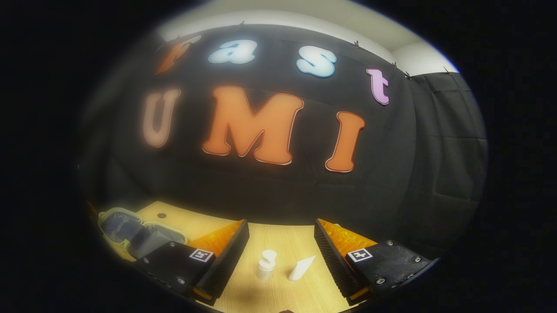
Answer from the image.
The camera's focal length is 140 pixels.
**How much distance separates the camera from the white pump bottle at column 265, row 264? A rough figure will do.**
256 mm

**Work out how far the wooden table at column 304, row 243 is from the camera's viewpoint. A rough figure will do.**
525 mm

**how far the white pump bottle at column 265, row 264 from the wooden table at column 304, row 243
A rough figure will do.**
337 mm

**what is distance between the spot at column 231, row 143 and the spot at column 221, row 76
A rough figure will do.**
352 mm

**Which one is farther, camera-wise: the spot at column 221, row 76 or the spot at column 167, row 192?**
The spot at column 167, row 192

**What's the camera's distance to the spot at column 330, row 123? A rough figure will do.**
560 mm

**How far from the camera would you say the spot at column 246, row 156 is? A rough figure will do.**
539 mm

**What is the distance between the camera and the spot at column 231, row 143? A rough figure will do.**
518 mm

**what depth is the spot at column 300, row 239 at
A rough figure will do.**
554 mm

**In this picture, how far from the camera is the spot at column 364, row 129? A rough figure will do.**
594 mm

